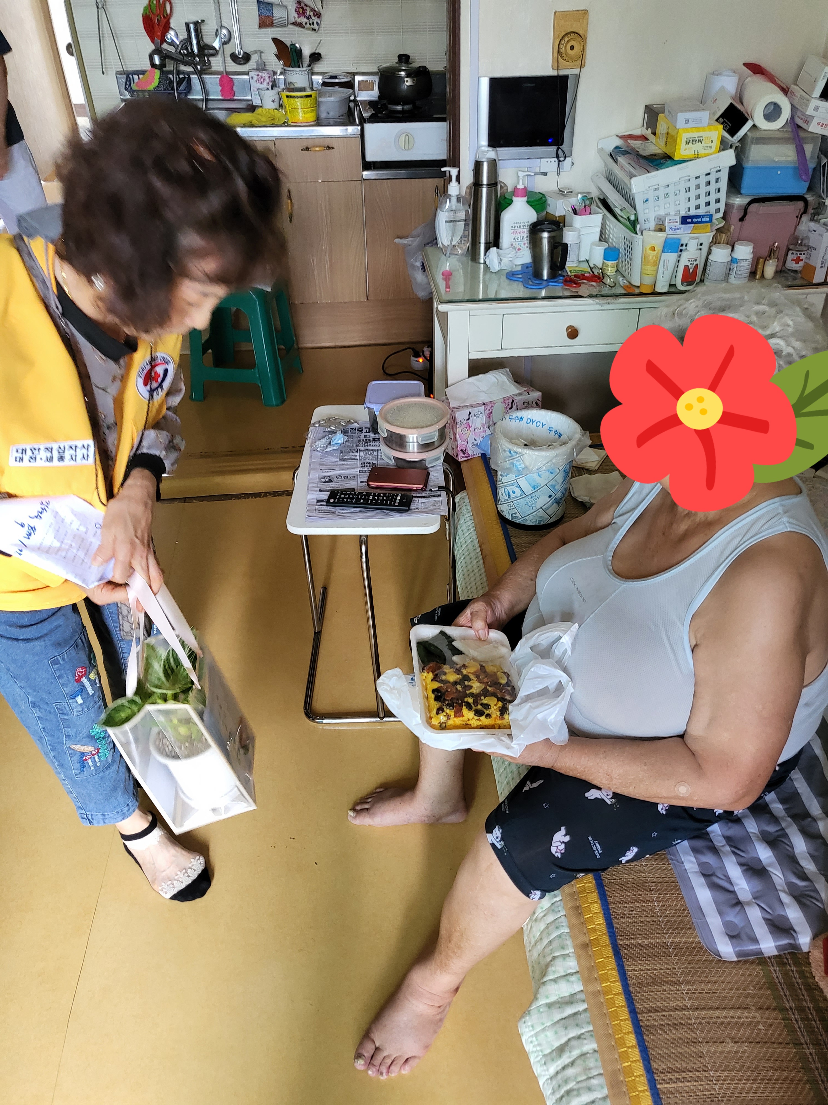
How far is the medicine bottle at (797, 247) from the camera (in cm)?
196.4
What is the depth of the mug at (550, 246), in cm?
196.4
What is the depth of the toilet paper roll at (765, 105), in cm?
187.3
